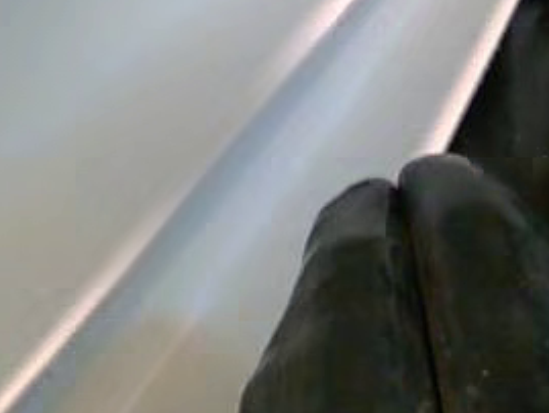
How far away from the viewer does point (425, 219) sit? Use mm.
77 millimeters from the camera.
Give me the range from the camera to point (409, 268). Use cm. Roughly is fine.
The camera is 7 centimeters from point (409, 268).
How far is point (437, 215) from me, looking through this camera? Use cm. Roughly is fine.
Depth: 8 centimeters.
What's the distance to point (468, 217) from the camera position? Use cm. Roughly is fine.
Estimated at 7 centimeters.
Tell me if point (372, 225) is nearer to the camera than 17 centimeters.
yes
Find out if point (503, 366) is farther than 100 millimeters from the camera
no
